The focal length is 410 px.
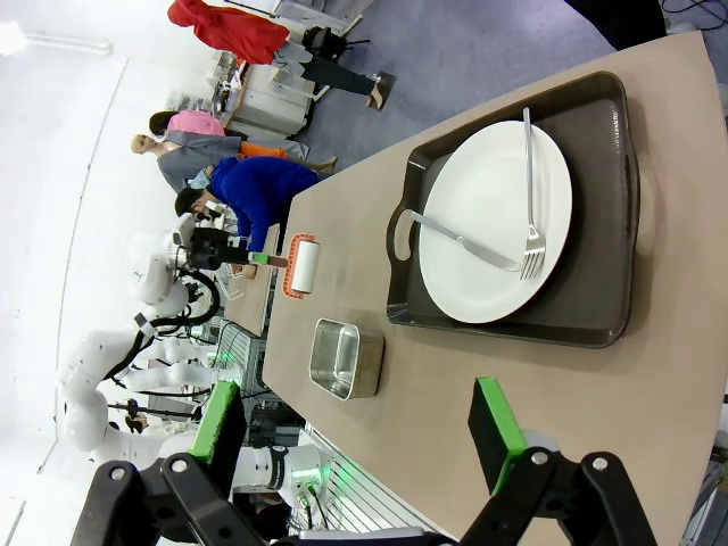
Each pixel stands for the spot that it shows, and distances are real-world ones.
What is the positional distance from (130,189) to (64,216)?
86.7 cm

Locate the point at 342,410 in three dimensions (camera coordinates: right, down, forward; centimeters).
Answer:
(-4.2, 24.7, 76.0)

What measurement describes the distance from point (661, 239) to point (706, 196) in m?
0.06

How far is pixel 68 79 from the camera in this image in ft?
12.31

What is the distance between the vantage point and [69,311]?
12.354ft

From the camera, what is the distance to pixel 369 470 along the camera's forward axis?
64.8 cm

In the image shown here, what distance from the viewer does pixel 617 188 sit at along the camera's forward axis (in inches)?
13.92

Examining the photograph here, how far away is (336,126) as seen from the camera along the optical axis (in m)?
3.58

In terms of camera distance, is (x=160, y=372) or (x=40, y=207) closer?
(x=160, y=372)

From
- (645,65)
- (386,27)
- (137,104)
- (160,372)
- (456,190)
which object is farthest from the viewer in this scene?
(137,104)

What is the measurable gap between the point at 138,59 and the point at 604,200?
5.70 meters

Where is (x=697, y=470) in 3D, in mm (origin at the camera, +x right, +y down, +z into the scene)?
(276, 158, 234)

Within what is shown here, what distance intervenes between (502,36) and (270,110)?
9.874 feet

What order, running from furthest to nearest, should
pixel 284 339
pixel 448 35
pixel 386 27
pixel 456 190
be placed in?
pixel 386 27 > pixel 448 35 > pixel 284 339 > pixel 456 190

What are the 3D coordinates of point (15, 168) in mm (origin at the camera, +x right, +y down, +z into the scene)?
(-4080, -1302, 3436)

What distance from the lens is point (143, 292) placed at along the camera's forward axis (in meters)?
0.80

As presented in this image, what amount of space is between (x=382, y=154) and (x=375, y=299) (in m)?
0.30

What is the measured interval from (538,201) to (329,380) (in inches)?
20.49

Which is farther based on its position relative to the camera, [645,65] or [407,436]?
[407,436]

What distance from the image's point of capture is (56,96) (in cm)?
368.2

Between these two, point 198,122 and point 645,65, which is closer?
point 645,65

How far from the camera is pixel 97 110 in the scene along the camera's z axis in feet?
13.01

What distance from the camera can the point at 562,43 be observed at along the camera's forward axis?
1.43 metres
